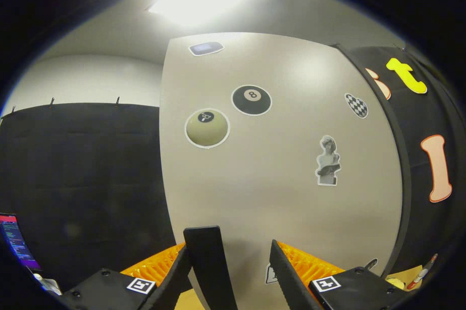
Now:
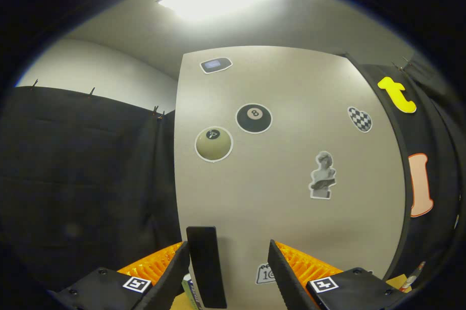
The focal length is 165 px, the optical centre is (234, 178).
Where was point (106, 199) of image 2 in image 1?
[145, 194]
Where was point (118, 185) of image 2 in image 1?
[156, 180]
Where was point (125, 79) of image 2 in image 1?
[146, 82]
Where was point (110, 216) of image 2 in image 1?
[149, 209]
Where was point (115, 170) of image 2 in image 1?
[151, 167]
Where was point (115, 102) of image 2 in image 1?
[141, 105]
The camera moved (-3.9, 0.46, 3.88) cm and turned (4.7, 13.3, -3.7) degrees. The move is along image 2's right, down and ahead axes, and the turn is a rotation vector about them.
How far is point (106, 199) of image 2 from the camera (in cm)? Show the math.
Match in image 1: (145, 194)
Lens distortion: too large to triangulate
Depth ≈ 68.1 cm
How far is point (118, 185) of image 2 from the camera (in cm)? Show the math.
Match in image 1: (156, 180)
Lens distortion: too large to triangulate
Depth ≈ 76.6 cm
